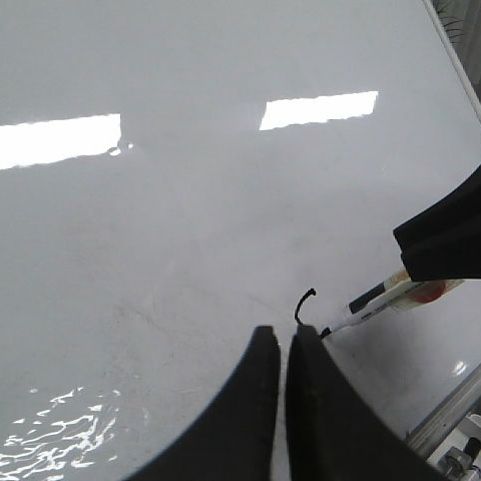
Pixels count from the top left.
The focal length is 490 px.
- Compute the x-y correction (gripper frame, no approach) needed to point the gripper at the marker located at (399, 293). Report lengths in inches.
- Move the gripper 2.9 inches to the right and 3.2 inches down.
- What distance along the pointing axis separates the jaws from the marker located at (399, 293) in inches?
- Looks like 7.1 inches.
